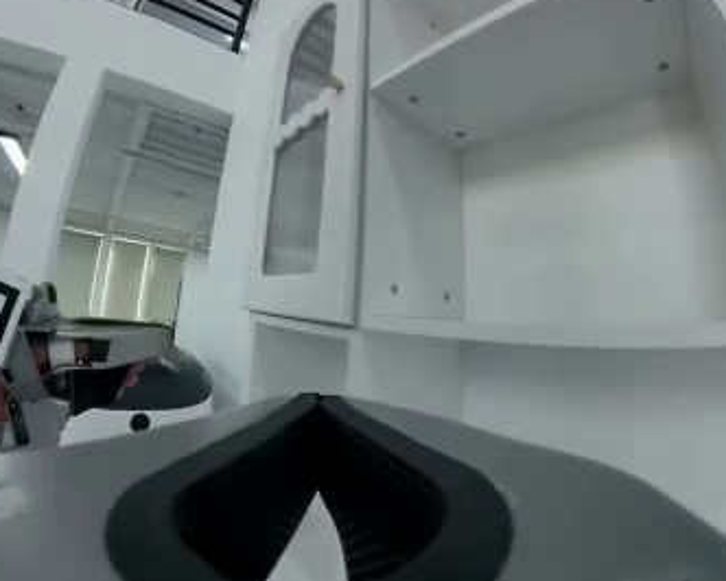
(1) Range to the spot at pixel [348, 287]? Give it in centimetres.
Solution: Around 37.4 centimetres
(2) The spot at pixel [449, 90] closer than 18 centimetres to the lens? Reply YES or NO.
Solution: NO
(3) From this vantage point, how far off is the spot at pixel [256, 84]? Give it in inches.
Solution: Around 53.7 inches
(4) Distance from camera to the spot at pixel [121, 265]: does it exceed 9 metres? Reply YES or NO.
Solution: NO
